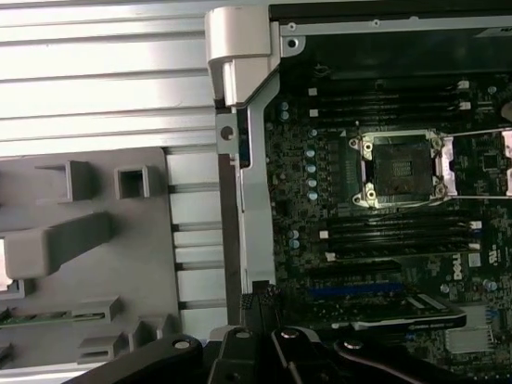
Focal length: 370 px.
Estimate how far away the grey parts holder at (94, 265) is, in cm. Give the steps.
Physical span ≈ 20.8 cm
Opposite edges: (54, 155), (72, 361)
Span in the image = √((72 - 54)² + (361 - 155)²) = 207 px
Depth = focal length · physical span / span in the image = 370 · 20.8 / 207 = 37.2 cm
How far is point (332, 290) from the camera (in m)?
0.354
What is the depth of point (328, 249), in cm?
35.2
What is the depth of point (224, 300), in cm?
37.4
